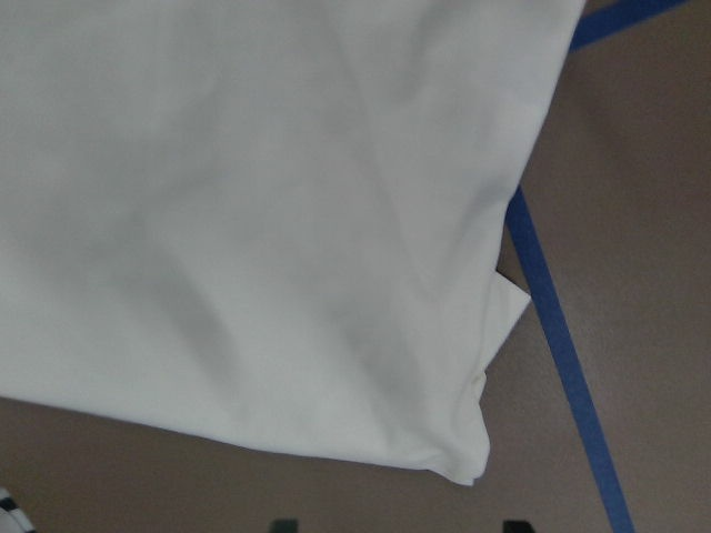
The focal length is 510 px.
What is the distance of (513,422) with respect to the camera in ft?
0.748

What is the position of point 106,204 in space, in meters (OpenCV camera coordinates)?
(-0.099, -0.024, 0.202)

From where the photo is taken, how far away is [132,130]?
195 millimetres

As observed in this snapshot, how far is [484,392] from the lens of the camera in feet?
0.738

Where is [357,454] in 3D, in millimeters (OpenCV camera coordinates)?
(0, 84, 226)

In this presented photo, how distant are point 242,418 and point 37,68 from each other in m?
0.159

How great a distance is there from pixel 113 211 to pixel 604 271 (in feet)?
0.652

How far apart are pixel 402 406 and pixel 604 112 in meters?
0.142

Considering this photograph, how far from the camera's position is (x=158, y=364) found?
0.219 metres

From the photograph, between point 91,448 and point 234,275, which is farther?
point 91,448

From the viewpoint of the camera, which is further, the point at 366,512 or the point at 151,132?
the point at 366,512

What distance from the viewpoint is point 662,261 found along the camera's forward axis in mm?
209

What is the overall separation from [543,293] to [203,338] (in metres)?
0.143

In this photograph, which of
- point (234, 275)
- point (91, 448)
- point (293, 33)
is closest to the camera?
point (293, 33)

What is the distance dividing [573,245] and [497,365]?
0.196 ft

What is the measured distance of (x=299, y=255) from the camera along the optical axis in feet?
0.677

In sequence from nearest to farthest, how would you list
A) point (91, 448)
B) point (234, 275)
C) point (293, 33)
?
1. point (293, 33)
2. point (234, 275)
3. point (91, 448)

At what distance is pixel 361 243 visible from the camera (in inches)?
8.02

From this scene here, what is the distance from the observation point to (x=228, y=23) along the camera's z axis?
186 mm

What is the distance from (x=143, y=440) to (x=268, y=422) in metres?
0.058

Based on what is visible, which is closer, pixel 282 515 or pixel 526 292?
pixel 526 292

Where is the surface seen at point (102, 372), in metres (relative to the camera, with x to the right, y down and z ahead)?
(-0.108, 0.046, 0.219)

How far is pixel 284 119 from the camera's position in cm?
19.3
